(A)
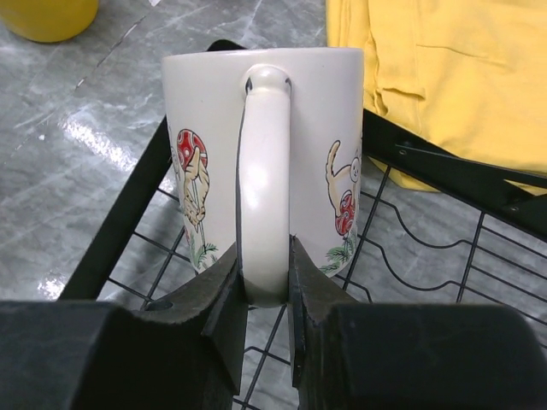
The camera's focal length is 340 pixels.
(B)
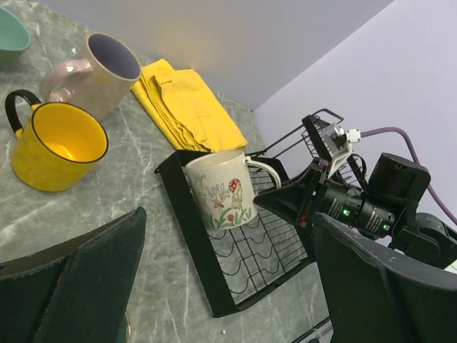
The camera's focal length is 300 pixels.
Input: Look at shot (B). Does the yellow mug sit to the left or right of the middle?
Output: Left
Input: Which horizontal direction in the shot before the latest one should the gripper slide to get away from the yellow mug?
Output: Right
